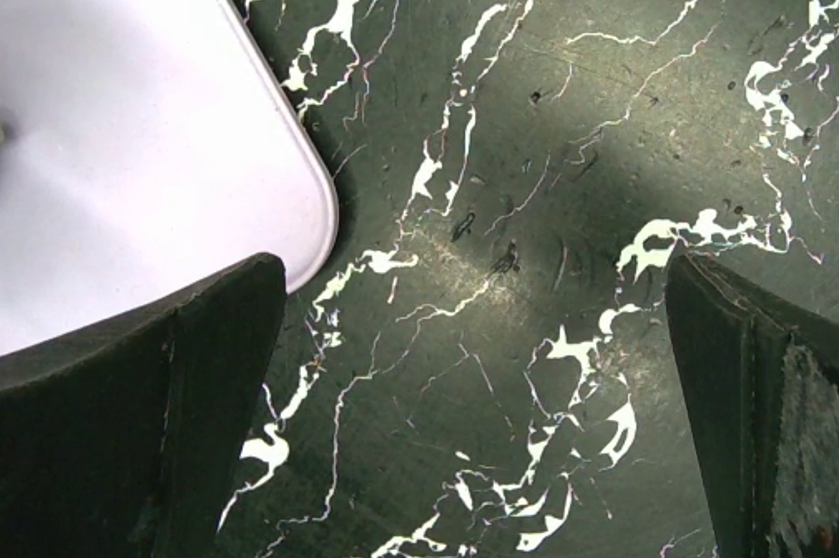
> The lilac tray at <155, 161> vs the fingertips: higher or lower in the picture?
higher
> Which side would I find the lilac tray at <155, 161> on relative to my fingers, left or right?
left
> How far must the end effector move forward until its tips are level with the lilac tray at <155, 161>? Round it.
roughly 4 in
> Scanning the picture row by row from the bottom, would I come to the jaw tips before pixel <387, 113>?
yes
